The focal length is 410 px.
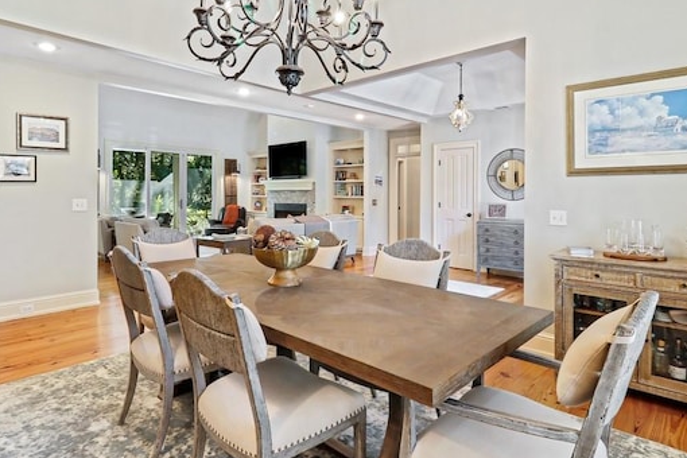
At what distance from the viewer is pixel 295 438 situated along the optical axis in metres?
1.36

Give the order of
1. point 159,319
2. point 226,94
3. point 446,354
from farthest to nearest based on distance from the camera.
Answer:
point 226,94
point 159,319
point 446,354

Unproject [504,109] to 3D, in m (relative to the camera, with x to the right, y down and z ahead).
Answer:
(2.49, -1.86, 6.40)

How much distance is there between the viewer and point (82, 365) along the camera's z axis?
284 cm

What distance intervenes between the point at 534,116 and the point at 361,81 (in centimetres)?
191

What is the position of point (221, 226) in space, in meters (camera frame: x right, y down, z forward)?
(-2.79, -0.05, 9.14)

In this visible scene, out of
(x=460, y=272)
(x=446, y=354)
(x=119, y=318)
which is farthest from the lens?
(x=460, y=272)

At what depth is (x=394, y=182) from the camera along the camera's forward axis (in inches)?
339

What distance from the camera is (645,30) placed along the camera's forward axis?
2653mm

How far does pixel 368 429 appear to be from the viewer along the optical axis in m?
2.19

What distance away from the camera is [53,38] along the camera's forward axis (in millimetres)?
3104

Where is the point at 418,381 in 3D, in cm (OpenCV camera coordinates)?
(19, 39, 107)

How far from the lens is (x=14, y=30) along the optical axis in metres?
2.94

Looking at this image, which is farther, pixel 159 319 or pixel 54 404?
pixel 54 404

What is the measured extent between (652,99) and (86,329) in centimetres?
470

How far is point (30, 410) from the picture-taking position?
2.25 m

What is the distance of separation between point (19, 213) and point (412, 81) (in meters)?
5.13

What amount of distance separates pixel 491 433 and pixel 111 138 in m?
9.04

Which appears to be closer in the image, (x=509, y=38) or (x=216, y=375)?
(x=216, y=375)

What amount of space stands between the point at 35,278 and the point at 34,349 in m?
1.14

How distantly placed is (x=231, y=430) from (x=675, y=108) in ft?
10.0

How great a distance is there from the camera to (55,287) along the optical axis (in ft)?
13.4

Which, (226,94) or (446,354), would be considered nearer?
(446,354)
